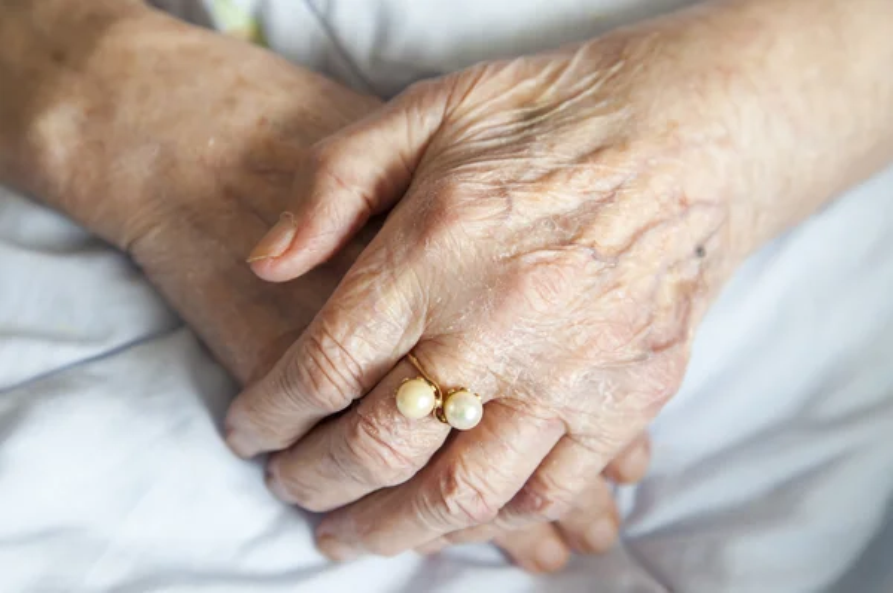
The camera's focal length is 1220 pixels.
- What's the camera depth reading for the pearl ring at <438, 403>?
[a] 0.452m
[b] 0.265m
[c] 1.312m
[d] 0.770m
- [b]
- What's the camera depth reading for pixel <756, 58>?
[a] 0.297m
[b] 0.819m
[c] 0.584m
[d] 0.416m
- [a]
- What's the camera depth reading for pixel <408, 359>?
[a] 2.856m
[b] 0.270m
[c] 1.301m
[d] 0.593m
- [b]
